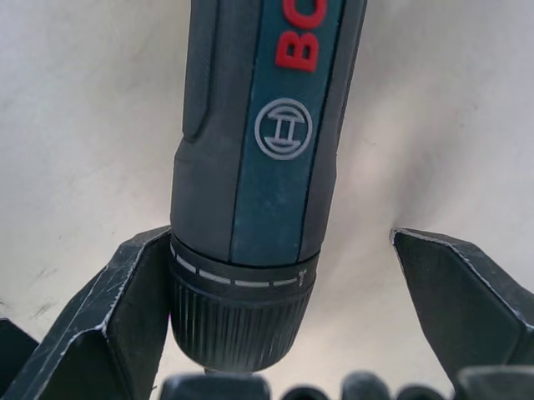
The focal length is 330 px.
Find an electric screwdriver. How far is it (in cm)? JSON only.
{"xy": [271, 62], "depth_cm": 6.0}
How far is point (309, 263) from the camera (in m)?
0.078
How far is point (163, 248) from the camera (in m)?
0.084
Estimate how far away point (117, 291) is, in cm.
6.4
